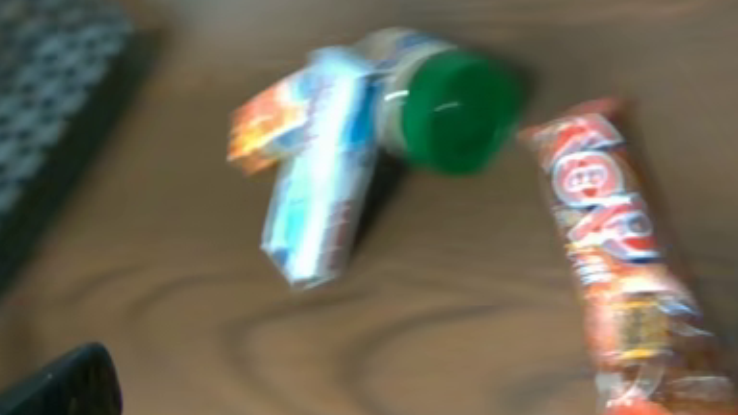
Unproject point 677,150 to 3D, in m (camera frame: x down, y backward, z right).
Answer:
(-0.027, -0.284, 0.147)

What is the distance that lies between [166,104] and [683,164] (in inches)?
19.19

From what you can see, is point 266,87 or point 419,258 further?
point 266,87

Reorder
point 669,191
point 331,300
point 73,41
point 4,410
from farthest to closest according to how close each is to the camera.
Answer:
point 73,41 → point 331,300 → point 669,191 → point 4,410

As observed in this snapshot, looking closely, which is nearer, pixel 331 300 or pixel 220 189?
pixel 331 300

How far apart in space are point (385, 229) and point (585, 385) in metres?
0.15

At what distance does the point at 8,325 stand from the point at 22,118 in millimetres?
182

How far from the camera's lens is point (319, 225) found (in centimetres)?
35.4

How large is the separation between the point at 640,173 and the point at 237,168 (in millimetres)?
309

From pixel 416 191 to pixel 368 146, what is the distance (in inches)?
1.94

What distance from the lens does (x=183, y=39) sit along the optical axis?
0.67m

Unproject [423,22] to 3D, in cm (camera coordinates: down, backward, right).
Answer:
(-13.6, -44.8, 4.1)

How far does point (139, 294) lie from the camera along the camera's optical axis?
48.2 centimetres

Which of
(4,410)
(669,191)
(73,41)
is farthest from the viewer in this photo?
(73,41)

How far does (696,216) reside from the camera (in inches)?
10.47

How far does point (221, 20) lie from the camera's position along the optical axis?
2.117 feet

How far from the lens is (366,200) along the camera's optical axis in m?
0.39

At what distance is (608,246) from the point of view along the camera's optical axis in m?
0.26

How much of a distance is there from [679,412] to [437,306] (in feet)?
0.43

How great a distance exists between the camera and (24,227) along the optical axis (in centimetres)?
60.1

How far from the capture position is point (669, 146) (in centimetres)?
28.8

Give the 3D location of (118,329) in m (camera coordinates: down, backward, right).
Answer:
(0.087, -0.478, -0.181)

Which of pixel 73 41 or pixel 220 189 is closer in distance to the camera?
pixel 220 189
